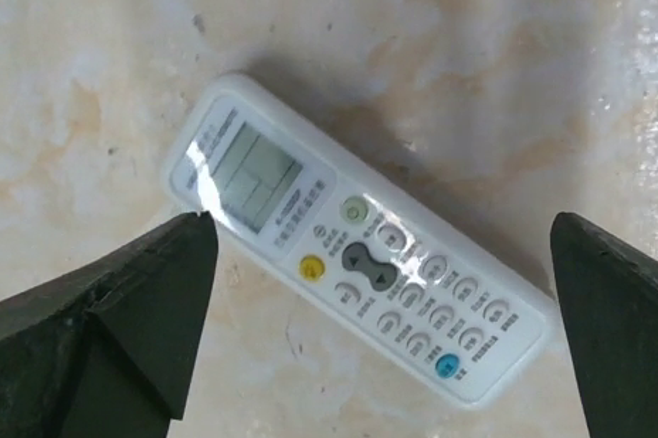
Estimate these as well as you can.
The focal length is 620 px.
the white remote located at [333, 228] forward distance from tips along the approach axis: 21 mm
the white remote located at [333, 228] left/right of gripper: left
